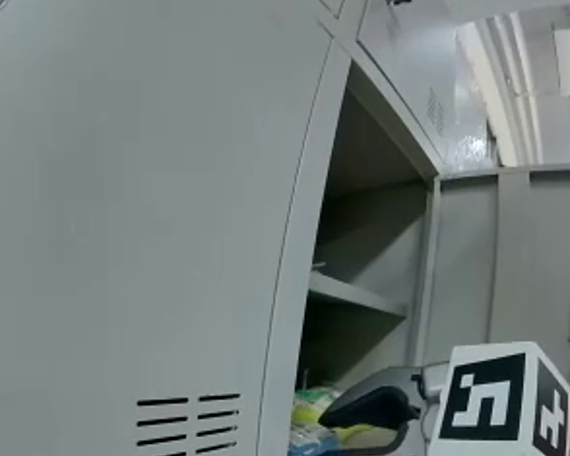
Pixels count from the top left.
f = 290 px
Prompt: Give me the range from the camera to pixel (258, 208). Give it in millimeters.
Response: 204 mm

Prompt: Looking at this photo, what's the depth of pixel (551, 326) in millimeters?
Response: 248 mm

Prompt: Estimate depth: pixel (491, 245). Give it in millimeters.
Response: 347 mm

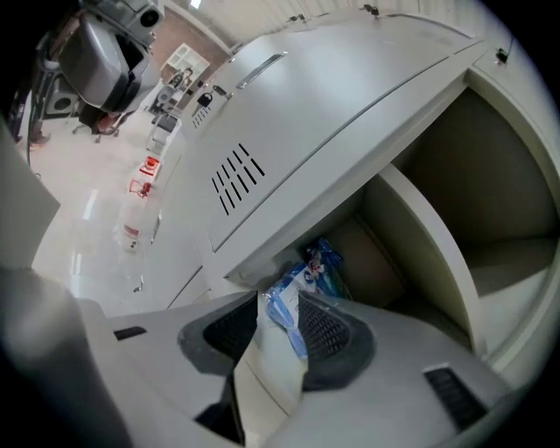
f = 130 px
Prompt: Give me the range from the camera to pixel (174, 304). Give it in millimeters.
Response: 197 mm

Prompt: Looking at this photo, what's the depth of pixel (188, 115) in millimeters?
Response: 298 mm

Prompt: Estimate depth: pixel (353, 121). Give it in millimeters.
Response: 79 mm

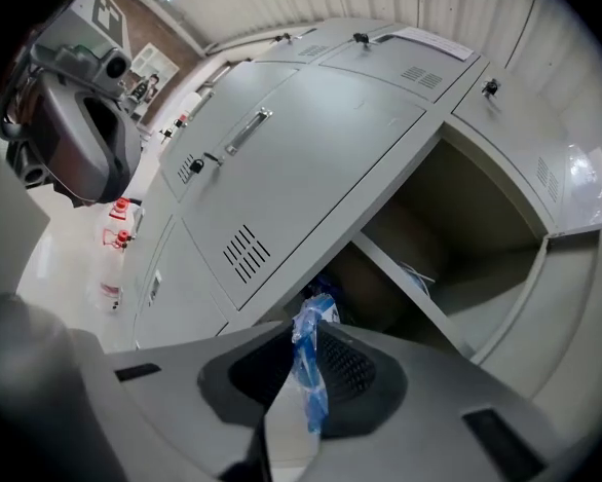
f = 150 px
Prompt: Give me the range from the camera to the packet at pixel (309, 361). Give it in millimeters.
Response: 102 mm

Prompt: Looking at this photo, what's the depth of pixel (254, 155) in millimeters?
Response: 233 mm

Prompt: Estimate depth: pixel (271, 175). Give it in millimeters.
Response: 217 mm

